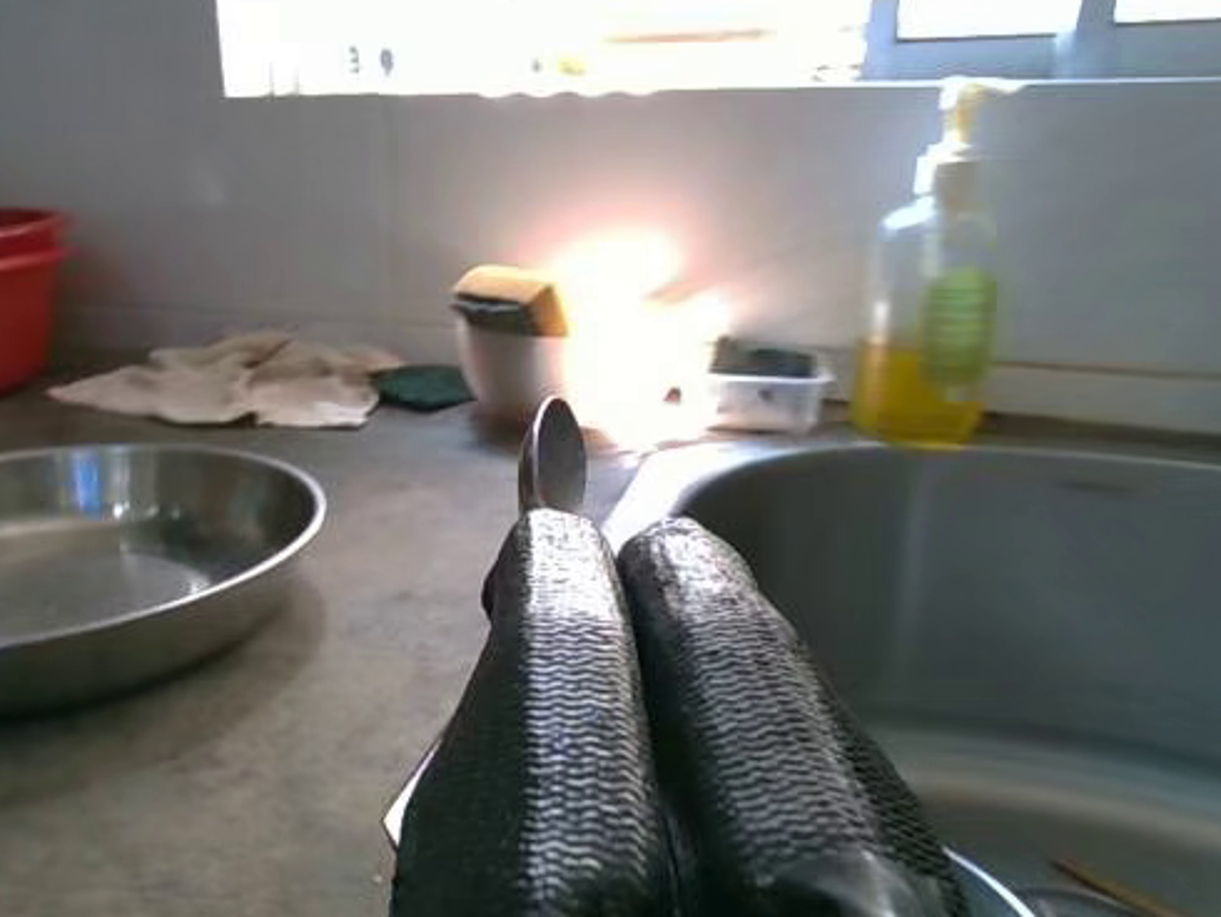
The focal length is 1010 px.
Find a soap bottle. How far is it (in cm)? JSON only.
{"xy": [925, 355], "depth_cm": 53.4}
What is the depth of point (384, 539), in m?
0.416
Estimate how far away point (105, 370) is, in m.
0.736
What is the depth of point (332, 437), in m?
0.566
